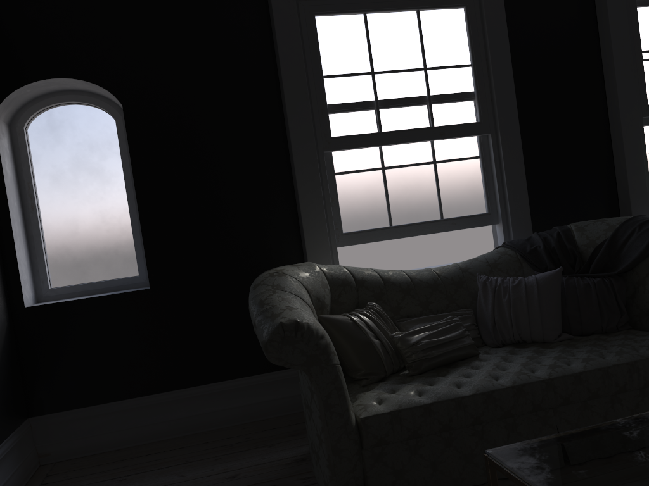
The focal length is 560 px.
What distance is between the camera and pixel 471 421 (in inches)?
108

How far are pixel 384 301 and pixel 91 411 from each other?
2177 millimetres

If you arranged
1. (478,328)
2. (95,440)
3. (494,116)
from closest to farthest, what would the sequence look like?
(478,328)
(95,440)
(494,116)

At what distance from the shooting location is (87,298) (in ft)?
12.9

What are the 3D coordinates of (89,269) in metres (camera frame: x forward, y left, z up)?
(4.24, 1.78, -0.12)

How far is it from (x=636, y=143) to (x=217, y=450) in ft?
13.4

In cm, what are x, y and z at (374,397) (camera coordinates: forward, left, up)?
(284, -25, -72)

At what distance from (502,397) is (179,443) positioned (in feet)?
7.43

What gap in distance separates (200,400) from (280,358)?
1782mm

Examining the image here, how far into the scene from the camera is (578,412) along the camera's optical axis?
2.87 meters

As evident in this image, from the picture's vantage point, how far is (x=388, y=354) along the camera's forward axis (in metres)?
3.19

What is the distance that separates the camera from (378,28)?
4.26 metres

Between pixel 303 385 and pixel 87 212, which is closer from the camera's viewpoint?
pixel 303 385

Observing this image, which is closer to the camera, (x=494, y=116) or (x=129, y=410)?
(x=129, y=410)

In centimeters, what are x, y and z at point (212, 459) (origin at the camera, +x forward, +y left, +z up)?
(350, 70, -128)

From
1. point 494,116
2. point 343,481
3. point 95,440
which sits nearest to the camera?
point 343,481

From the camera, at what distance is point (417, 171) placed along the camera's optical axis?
4.40m

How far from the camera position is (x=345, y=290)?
354 centimetres

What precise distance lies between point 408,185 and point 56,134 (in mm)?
2683

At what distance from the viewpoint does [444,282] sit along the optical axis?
379 centimetres

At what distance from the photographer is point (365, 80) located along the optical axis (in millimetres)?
4244

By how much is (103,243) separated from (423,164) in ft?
8.31
